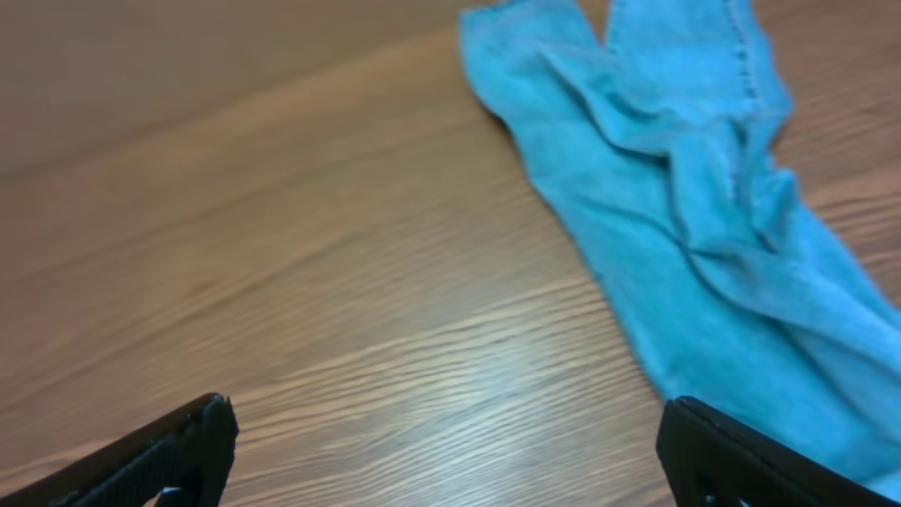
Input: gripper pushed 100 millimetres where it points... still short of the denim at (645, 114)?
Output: yes
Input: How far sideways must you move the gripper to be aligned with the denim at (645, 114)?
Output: 18 centimetres to the right
